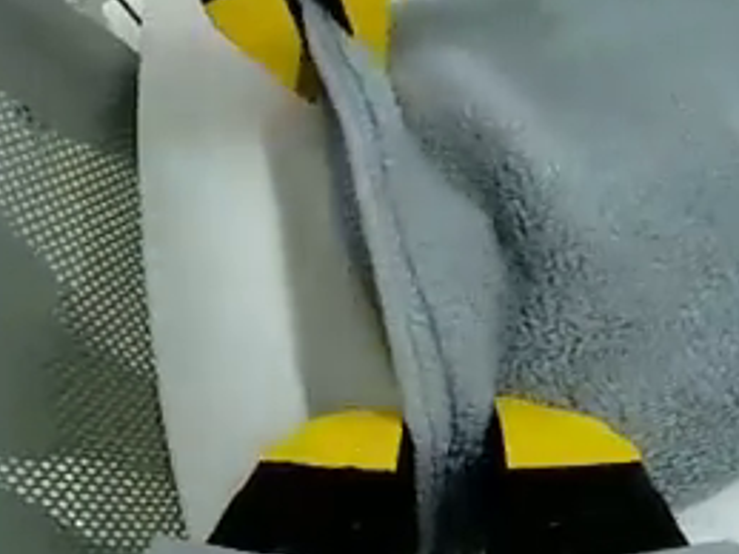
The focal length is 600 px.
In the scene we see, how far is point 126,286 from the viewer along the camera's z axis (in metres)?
0.188

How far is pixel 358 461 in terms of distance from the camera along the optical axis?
0.310 feet

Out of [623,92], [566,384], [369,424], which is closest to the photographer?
[369,424]

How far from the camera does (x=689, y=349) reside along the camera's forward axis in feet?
0.435

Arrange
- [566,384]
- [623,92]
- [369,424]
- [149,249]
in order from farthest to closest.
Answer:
[149,249]
[623,92]
[566,384]
[369,424]

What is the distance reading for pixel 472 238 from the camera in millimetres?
147

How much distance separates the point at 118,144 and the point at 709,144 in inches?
7.97

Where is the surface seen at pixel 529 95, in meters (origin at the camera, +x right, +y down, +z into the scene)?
(0.047, -0.052, 0.167)

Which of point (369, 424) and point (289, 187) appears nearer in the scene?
point (369, 424)

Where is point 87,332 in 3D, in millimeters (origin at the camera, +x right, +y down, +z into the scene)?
(-89, 21, 177)

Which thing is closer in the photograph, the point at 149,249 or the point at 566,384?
the point at 566,384

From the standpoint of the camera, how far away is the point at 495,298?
140 mm

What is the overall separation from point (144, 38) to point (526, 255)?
18.4 cm

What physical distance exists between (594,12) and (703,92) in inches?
1.79

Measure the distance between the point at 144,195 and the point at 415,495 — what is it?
14.4 cm

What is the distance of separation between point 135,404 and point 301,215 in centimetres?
7.8

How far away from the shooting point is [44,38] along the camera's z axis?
19.4cm

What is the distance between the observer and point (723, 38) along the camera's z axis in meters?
0.166

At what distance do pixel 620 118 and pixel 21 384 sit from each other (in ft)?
0.636

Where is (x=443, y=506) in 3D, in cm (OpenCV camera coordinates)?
(1.2, 4.3, 10.6)

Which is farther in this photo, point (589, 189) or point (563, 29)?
point (563, 29)

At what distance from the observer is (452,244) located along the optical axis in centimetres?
14.3

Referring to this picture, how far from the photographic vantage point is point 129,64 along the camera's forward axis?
0.750ft
